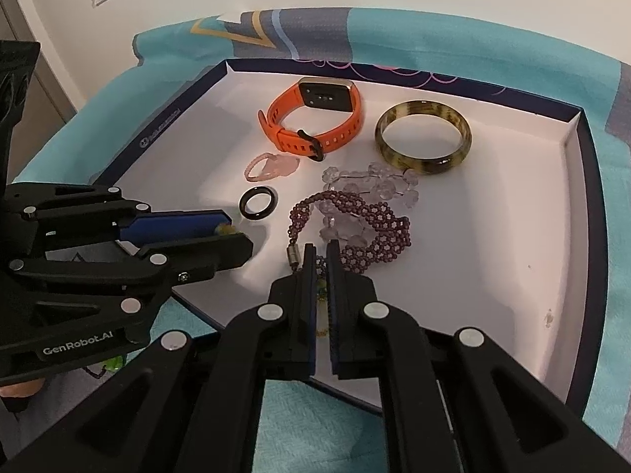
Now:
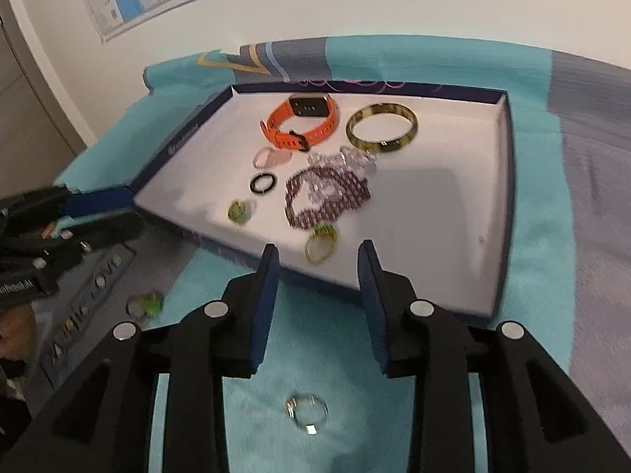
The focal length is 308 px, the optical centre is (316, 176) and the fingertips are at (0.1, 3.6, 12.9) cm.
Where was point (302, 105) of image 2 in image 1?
[315, 93]
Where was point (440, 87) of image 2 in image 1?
[502, 91]
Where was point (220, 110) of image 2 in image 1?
[210, 91]
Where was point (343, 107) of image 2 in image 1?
[370, 100]
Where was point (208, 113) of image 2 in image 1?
[195, 94]
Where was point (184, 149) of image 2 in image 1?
[160, 141]
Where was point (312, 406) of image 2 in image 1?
out of view
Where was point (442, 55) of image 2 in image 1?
[496, 48]
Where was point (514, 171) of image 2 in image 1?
[605, 225]
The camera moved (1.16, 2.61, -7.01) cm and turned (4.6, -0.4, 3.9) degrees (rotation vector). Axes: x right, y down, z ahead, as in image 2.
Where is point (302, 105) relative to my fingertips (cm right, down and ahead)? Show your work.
Same point in image 1: (315, 93)
Lens distortion: small
With the camera's turn undone = (315, 93) rotated by (-4.6, 0.4, -3.9) degrees = (312, 119)
Disparity in y = 119 - 105 = 14 px
Pixels from centre = 119 - 176 = -57 px
Depth = (focal length · move down - pixels from centre · move ahead) / disparity = (308 · 2.61 - (-57) · (-7.01)) / 14 = (803.88 - 399.57) / 14 = 404.31 / 14 = 28.9 cm
Right of the camera ≈ -1.4 cm
Down from the camera ≈ -6.8 cm
From the fingertips = (right, down, depth) - fingertips = (-1.4, -6.8, 28.9) - (0.1, 3.6, 12.9) = (-1.5, -10.4, 16.0) cm
If I closed now, would that point be between the fingertips? no
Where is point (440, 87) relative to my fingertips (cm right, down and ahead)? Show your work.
Same point in image 1: (502, 91)
Lens distortion: too large to triangulate
Estimated depth ≈ 23.8 cm
Right of the camera ≈ 10.5 cm
Down from the camera ≈ -7.5 cm
From the fingertips = (right, down, depth) - fingertips = (10.5, -7.5, 23.8) - (0.1, 3.6, 12.9) = (10.4, -11.1, 10.9) cm
If I closed now, would that point be between the fingertips? no
